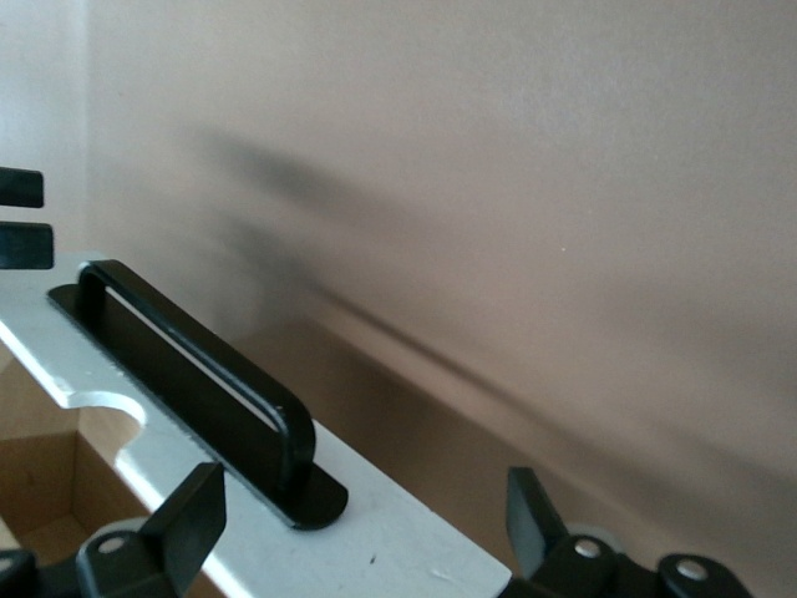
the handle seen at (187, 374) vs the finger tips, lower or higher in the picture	higher
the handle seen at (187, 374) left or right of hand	left
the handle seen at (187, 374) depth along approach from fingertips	62 mm
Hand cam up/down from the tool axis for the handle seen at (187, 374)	up
